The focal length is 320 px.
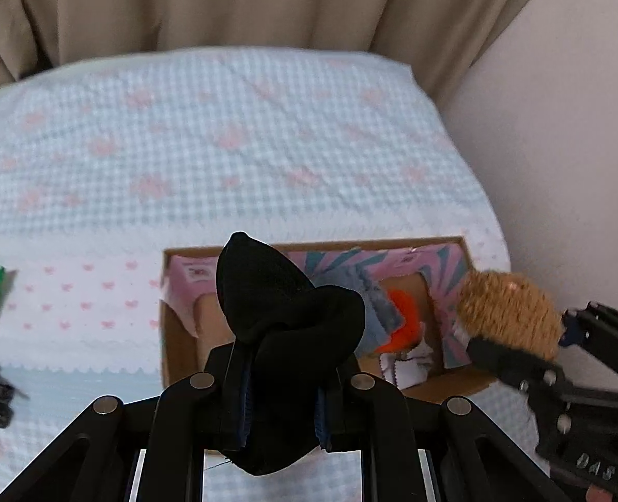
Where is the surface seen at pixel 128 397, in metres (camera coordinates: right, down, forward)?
(-0.188, 0.160, 0.275)

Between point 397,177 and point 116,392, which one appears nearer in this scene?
point 116,392

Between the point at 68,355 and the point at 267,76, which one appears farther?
the point at 267,76

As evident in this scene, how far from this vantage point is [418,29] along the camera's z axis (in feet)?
1.974

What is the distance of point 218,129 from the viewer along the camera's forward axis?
425 millimetres

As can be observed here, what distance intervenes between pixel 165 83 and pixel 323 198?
12.00 inches

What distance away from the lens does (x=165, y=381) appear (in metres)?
0.213

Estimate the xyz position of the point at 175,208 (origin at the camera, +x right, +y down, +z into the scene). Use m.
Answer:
(-0.166, -0.053, 0.374)

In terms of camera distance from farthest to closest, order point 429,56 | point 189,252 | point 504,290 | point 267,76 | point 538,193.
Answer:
point 429,56 > point 538,193 > point 267,76 > point 189,252 > point 504,290

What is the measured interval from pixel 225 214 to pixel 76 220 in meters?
0.203

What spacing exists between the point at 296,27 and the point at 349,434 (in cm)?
70.7

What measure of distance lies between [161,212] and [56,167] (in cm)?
20.1

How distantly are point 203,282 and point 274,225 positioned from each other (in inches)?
4.88

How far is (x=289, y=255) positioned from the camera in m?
0.289

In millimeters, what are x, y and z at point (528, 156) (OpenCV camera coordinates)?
(467, -191, 535)

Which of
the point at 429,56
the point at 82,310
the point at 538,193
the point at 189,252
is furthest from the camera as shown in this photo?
the point at 429,56

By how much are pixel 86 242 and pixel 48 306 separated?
0.096 metres

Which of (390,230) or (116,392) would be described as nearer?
(116,392)

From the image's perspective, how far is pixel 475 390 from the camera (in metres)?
0.258

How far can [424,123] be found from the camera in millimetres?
541

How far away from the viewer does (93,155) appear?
37.4 centimetres

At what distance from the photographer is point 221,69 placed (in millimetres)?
431

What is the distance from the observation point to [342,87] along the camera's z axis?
0.497 meters
